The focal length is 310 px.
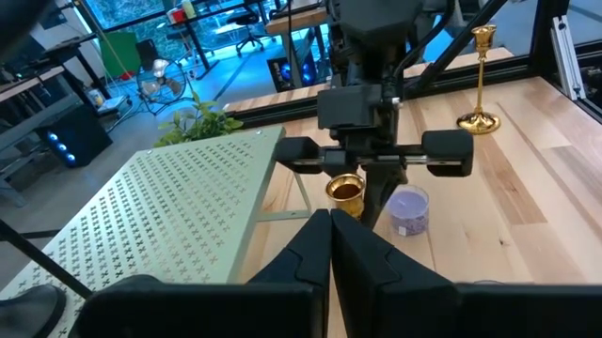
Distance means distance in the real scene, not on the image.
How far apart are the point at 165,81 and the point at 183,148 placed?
3804 millimetres

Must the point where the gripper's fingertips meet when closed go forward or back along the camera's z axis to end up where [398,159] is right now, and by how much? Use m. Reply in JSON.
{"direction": "forward", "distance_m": 0.164}

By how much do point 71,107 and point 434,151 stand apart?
4.281 meters

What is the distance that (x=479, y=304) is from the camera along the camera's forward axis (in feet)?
0.116

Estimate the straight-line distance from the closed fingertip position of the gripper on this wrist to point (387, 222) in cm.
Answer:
33.8

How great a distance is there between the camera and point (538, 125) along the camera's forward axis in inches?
19.64

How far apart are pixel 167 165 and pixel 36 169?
4.430m

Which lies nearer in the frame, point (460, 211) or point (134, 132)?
point (460, 211)

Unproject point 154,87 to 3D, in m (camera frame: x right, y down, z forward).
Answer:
(-1.829, -1.047, 3.739)

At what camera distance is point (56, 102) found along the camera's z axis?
3525 millimetres

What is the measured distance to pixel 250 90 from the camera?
3.171 metres

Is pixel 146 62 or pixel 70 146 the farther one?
pixel 146 62

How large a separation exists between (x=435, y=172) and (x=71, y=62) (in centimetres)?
476.5

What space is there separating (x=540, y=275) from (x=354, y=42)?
30.5cm

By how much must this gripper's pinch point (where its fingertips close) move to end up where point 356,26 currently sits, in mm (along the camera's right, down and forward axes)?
(33, -137, 135)

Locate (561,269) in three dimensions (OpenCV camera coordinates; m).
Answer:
(0.269, 0.102, 0.314)

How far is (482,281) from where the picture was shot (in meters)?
0.327

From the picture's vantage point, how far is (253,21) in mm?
4235

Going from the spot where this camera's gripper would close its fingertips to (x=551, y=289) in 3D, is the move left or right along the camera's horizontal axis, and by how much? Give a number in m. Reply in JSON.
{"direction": "right", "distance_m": 0.019}

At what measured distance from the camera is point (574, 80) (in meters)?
0.532

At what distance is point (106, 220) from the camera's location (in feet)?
1.075

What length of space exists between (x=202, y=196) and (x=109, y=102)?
4465 millimetres

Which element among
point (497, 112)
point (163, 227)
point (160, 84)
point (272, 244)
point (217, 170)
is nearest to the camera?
point (163, 227)

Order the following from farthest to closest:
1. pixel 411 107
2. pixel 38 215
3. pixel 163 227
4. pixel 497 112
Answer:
pixel 38 215 → pixel 411 107 → pixel 497 112 → pixel 163 227

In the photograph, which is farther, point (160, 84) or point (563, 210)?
point (160, 84)

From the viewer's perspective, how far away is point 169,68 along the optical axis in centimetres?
403.9

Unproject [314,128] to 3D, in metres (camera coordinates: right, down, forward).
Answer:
(0.026, -0.101, 0.694)
